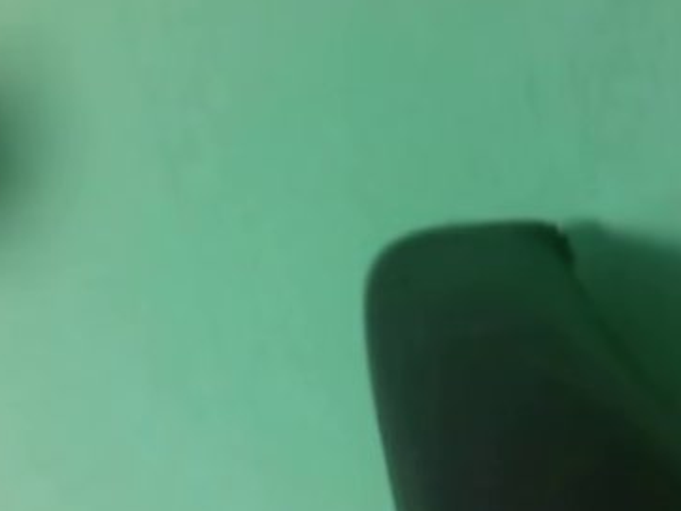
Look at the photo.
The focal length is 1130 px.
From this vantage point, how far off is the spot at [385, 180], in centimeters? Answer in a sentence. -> The camera is 25 cm from the spot at [385, 180].
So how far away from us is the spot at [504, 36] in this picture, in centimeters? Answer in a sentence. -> The depth is 23 cm.
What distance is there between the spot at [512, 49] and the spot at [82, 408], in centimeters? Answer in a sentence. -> The distance is about 15 cm.
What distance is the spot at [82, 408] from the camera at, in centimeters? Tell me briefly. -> About 31 cm from the camera.
